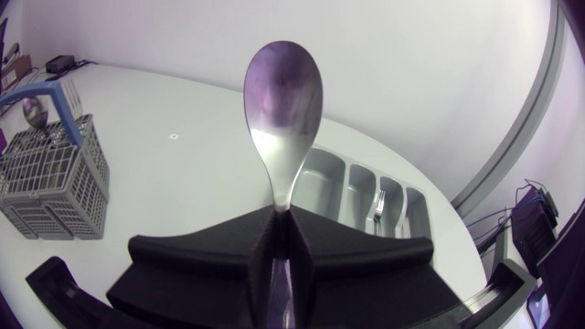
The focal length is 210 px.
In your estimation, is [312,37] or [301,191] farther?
[312,37]

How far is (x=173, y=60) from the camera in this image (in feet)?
1.868

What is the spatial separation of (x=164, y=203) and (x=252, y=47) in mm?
456

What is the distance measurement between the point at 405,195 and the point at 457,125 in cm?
44.3

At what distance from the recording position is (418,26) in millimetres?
390

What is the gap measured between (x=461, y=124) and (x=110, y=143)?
0.998 m

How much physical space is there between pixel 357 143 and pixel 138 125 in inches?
21.81

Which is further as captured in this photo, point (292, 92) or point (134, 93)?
point (134, 93)

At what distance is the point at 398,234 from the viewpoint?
0.311 meters

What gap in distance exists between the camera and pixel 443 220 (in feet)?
1.300

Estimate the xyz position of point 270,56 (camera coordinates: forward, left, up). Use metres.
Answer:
(0.087, 0.006, 0.044)

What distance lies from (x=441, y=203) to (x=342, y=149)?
0.336 m

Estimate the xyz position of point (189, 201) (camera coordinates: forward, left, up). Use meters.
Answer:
(0.294, 0.147, -0.074)

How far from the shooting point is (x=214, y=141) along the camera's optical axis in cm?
41.1

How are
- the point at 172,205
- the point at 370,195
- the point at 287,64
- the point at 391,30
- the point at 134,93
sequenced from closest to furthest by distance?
the point at 287,64 < the point at 172,205 < the point at 370,195 < the point at 391,30 < the point at 134,93

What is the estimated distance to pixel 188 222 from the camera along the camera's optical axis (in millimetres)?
268

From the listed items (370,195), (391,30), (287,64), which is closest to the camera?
(287,64)

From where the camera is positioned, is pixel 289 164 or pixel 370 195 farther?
pixel 370 195

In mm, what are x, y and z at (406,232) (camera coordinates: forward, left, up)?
(342, -243, -157)

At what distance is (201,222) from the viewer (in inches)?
10.82

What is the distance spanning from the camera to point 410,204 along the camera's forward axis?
0.382 metres

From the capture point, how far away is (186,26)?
49.3 cm

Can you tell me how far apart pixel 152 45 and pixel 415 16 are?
81.3cm
